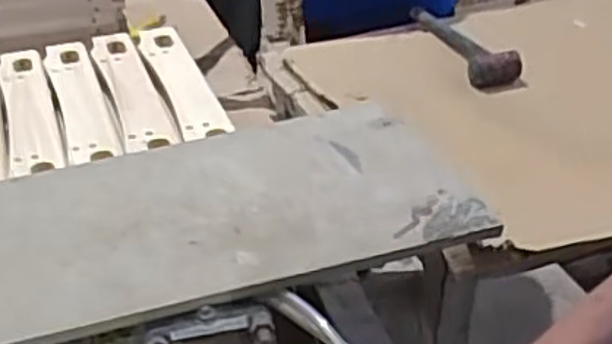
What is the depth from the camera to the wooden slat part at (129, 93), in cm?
116.2
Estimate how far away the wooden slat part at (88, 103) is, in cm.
115.9
